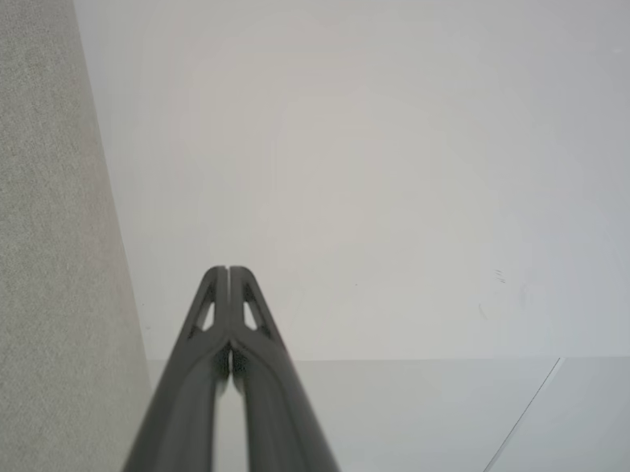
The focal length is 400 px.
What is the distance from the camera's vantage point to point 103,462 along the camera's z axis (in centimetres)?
28.6

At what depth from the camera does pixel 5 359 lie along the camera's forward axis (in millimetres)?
170

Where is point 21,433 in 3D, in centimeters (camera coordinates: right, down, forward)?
(-15.3, 10.6, 18.5)

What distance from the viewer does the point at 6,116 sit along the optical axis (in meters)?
0.17

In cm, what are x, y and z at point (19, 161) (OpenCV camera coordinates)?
(-15.3, -3.9, 17.7)

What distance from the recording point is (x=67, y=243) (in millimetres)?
228

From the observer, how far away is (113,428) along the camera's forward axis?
305mm

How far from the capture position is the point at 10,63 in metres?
0.17

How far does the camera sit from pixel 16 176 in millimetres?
175

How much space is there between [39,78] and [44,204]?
74 millimetres

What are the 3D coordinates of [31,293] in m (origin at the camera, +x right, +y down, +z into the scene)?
(-0.153, 0.033, 0.190)

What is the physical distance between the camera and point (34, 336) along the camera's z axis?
0.19 metres

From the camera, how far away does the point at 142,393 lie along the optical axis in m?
0.41
